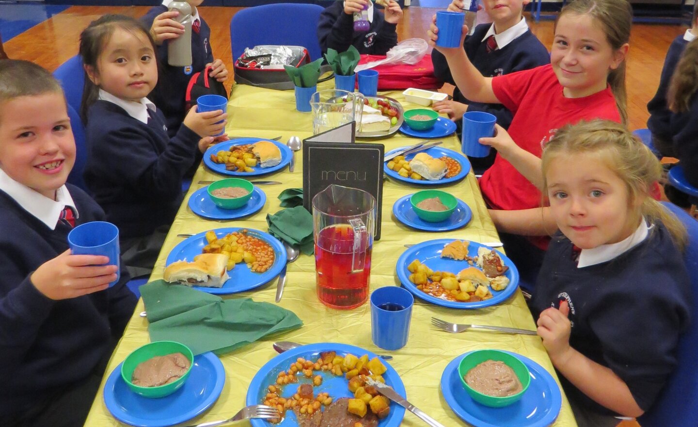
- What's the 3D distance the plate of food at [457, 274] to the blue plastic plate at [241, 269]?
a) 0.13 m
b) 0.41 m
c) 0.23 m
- b
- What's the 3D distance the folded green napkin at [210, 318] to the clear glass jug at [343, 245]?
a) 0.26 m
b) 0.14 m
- a
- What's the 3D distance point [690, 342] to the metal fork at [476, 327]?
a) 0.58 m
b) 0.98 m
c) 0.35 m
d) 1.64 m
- c
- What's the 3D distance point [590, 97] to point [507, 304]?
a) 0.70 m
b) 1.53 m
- a
